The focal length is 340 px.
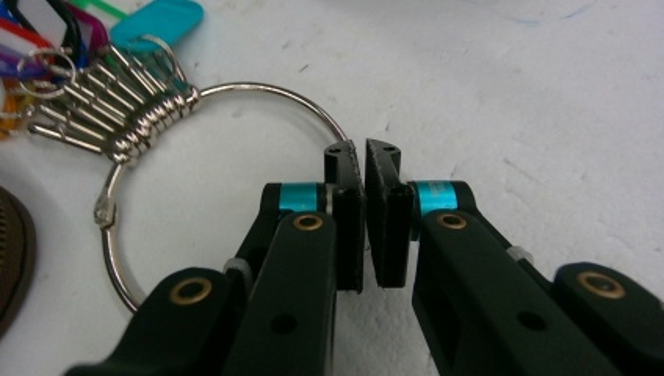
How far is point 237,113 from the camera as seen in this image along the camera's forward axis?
0.423ft

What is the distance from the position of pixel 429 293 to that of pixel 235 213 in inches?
2.66

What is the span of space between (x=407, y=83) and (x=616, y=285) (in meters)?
0.097

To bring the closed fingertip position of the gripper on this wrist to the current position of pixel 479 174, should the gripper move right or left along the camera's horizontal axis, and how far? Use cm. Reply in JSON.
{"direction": "right", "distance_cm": 4.2}

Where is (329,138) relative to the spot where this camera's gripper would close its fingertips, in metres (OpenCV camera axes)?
(-0.010, -0.024, 0.011)

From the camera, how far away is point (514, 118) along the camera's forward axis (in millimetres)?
127

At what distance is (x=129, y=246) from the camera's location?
0.357ft

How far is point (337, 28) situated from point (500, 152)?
0.084m

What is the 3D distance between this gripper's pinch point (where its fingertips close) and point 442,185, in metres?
0.035

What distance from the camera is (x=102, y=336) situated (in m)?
0.098

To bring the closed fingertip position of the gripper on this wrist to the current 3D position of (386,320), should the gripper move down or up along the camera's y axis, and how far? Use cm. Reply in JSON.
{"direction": "down", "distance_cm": 3.2}

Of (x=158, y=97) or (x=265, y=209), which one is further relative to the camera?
(x=158, y=97)

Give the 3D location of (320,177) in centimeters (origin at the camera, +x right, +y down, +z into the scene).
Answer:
(-0.4, -0.3, 11.8)

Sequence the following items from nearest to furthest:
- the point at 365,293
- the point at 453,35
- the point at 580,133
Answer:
the point at 365,293 → the point at 580,133 → the point at 453,35

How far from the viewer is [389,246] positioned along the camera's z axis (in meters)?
0.082

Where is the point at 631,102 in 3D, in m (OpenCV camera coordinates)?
(0.114, -0.032, 0.129)

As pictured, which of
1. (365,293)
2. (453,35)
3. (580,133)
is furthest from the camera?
(453,35)

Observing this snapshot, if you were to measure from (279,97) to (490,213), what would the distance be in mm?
87

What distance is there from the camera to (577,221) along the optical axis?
0.110m

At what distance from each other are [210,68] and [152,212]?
0.207ft

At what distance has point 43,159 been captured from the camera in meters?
0.122

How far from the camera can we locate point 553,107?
0.128 meters

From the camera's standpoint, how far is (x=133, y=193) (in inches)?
4.57

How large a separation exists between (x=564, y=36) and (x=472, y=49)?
0.041 meters

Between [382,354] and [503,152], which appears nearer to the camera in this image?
[382,354]

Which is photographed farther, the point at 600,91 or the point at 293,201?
the point at 600,91

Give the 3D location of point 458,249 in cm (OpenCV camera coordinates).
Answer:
(2.4, 1.2, 6.4)
